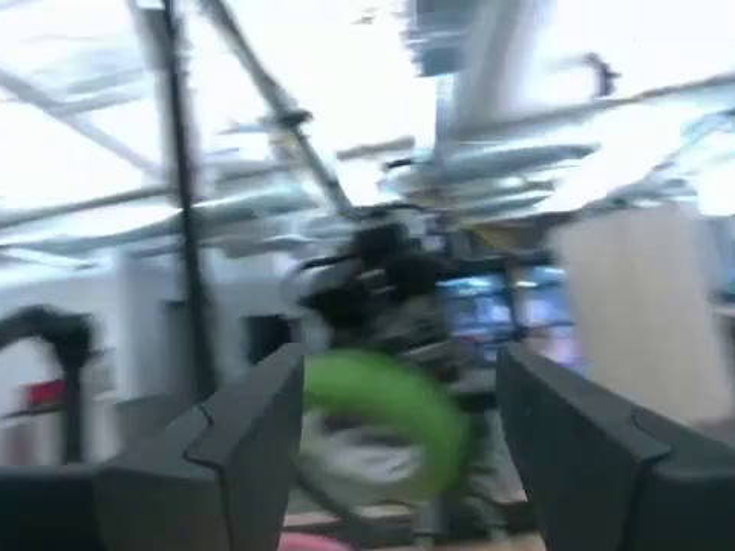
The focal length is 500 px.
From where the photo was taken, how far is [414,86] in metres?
3.38

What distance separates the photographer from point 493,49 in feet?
10.28

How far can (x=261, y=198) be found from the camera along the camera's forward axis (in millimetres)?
4207

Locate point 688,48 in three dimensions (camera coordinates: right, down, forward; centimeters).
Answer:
(213.8, -151.7, 334.1)

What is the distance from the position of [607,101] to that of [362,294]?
396.2 centimetres

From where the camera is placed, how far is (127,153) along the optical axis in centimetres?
368.9

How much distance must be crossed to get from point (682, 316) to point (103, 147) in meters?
3.92

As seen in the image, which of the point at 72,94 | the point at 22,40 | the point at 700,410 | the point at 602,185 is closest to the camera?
the point at 700,410

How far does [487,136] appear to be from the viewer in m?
3.89

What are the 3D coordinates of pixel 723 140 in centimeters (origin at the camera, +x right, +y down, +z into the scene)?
(303.6, -115.7, 427.8)

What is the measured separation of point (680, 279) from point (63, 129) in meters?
3.89

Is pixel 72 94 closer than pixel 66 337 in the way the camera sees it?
No

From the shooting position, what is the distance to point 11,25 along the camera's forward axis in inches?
105.01

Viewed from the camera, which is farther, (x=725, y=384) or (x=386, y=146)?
(x=386, y=146)

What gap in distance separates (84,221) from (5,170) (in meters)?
0.75

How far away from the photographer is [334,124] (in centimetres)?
363.7

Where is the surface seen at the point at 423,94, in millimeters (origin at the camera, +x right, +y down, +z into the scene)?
(383, -1253, 3446)

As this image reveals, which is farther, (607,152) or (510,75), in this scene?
(607,152)

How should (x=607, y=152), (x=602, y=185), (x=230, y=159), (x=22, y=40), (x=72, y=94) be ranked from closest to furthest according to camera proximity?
(x=22, y=40), (x=72, y=94), (x=230, y=159), (x=607, y=152), (x=602, y=185)

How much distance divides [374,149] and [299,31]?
1218 millimetres

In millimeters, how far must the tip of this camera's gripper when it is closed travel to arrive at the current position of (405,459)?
217

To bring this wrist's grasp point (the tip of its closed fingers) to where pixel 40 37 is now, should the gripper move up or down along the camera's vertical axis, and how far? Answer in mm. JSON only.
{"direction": "up", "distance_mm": 1369}

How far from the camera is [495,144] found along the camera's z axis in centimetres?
399.9

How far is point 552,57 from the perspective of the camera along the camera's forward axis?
3.24 meters

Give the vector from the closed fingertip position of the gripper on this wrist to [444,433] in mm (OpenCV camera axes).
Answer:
(34, 67, 163)

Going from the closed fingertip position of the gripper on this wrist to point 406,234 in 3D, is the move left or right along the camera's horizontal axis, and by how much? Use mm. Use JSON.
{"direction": "right", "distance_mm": 28}

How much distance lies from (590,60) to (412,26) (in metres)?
1.28
